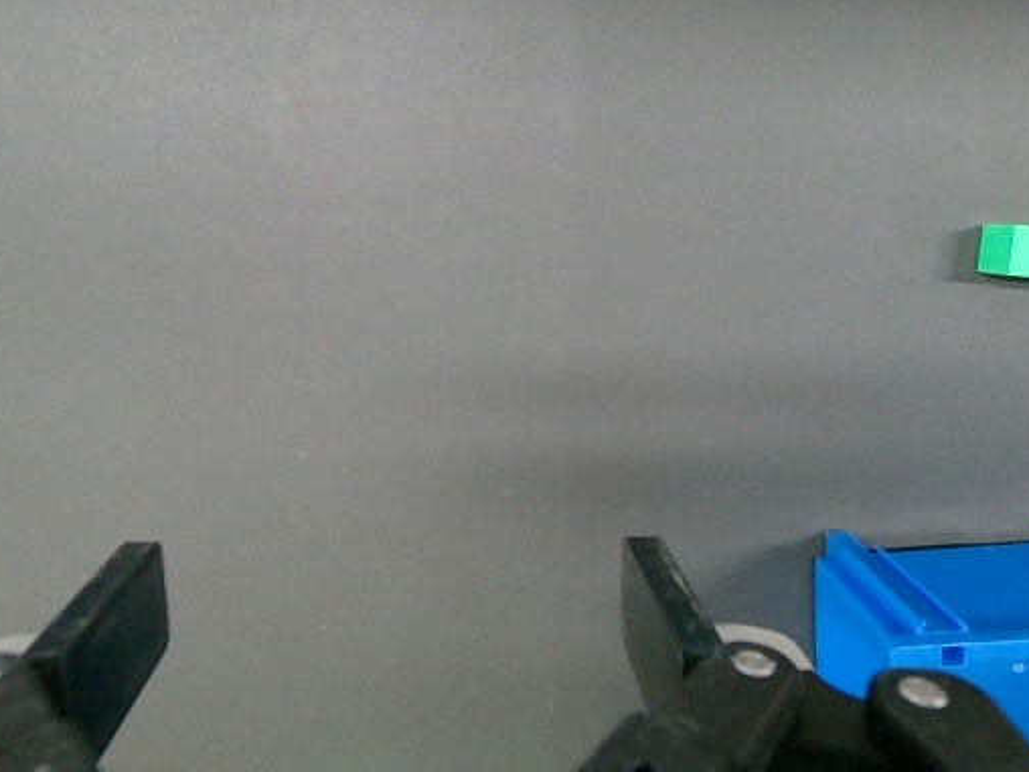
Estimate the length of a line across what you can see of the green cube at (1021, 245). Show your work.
Real size: about 3.5 cm
Edge pixels: (1020, 276), (1023, 225)
Size in the image = sqrt((1023 - 1020)^2 + (276 - 225)^2) = 51 px
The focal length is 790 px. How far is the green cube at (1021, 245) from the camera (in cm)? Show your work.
Depth = focal length * real size / size in the image = 790 * 3.5 / 51 = 54.2 cm
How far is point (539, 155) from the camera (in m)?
0.57
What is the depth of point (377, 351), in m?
0.59
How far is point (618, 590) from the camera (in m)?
0.61
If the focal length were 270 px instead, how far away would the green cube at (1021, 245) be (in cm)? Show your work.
Depth = focal length * real size / size in the image = 270 * 3.5 / 51 = 18.5 cm
